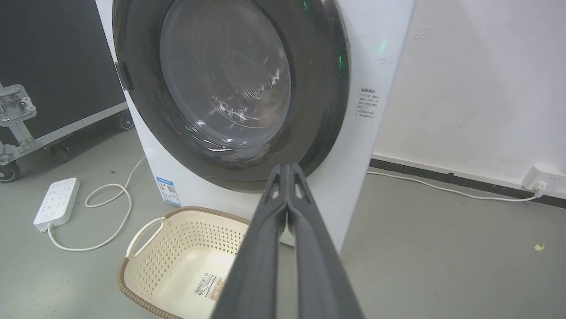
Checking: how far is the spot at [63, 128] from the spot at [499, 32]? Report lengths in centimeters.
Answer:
approx. 168 centimeters
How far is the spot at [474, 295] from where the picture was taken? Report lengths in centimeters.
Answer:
approx. 54 centimeters
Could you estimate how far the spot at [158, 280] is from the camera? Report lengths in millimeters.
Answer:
approx. 536 millimeters
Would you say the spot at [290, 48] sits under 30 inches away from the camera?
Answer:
yes
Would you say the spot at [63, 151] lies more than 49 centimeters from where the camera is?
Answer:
yes
